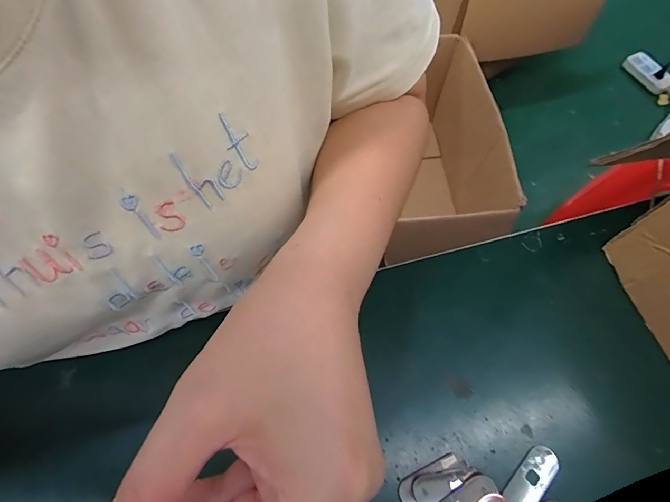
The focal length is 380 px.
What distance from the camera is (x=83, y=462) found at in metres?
0.25

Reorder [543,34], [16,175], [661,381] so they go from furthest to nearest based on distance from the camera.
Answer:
[543,34]
[661,381]
[16,175]

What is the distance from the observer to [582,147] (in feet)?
4.02

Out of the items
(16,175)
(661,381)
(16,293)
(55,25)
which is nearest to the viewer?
(55,25)

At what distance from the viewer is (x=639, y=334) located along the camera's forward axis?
0.30 m

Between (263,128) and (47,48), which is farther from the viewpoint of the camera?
(263,128)

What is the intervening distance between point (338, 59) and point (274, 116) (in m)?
0.05

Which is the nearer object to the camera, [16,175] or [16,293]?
[16,175]

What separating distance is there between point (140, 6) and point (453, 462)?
0.30 metres

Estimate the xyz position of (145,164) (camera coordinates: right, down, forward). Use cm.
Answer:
(-8.6, -3.9, 16.8)

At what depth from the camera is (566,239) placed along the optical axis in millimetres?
330

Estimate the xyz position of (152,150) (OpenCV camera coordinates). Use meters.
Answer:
(-0.081, -0.044, 0.165)

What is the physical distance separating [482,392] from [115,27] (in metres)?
0.30

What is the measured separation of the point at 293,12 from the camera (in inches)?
6.93

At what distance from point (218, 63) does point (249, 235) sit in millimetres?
89

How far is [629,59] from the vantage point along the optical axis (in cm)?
129.5

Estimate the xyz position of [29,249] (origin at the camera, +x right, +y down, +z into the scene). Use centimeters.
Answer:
(-14.7, -0.1, 17.6)

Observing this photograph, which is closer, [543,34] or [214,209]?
[214,209]

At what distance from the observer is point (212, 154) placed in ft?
0.58

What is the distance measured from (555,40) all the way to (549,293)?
116.4 centimetres

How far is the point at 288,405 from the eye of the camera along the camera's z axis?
0.11 m

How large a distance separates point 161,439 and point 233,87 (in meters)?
0.14

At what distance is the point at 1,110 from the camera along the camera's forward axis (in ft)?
0.46
